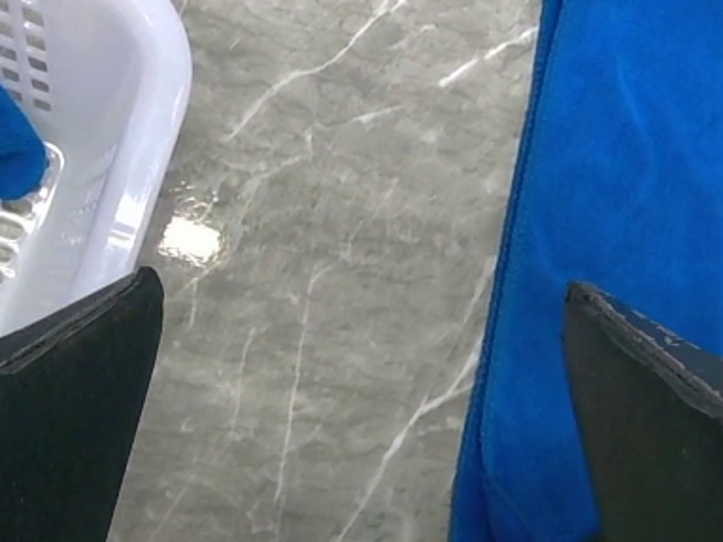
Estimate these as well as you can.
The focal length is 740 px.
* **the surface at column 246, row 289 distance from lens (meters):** 0.31
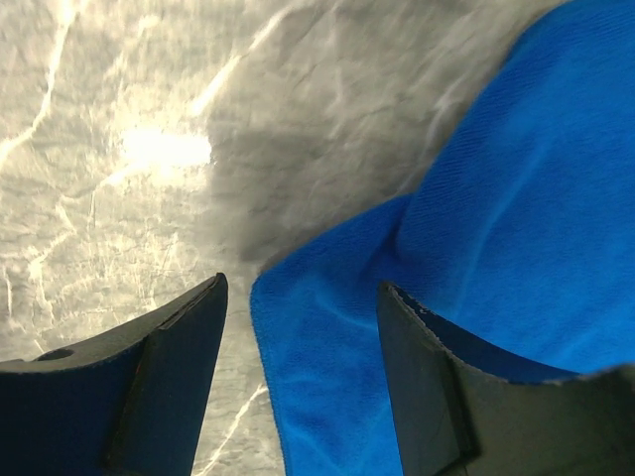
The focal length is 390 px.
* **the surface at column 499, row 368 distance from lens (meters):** 0.07
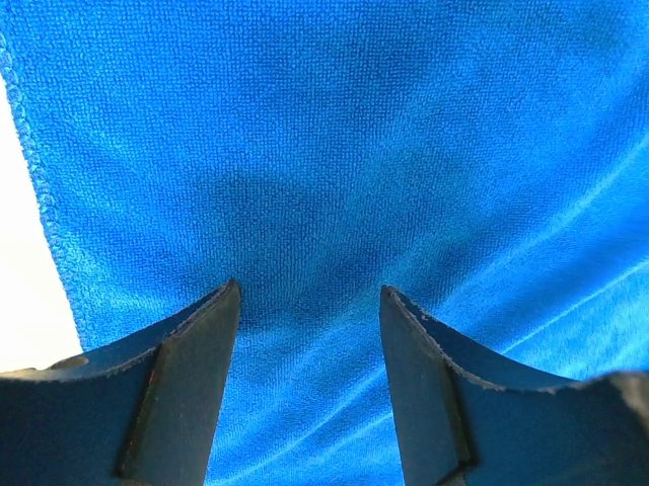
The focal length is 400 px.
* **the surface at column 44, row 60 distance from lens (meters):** 0.10
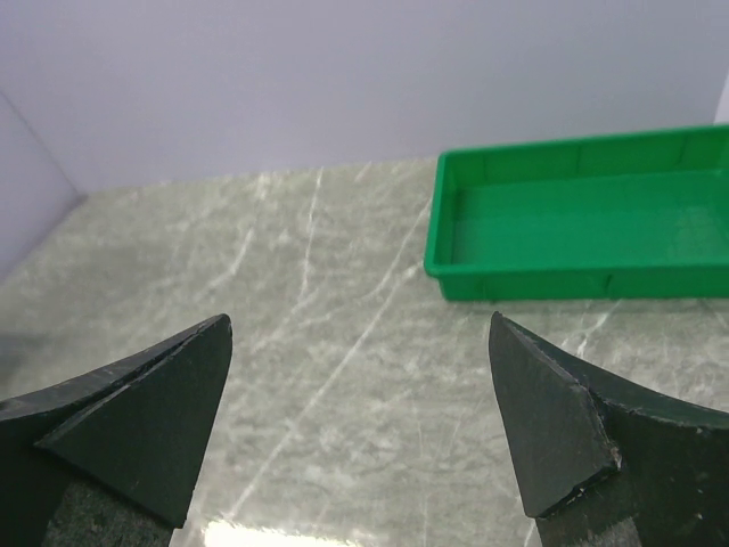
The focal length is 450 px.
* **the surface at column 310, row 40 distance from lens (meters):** 0.66
